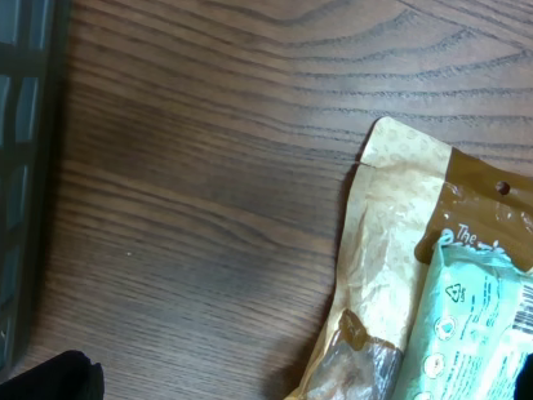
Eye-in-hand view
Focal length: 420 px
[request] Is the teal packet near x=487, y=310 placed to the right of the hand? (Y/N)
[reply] Y
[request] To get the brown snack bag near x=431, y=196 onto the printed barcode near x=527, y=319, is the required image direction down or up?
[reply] down
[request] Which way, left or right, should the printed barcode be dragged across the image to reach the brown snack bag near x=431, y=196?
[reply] left
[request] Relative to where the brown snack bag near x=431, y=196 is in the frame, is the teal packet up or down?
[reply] down
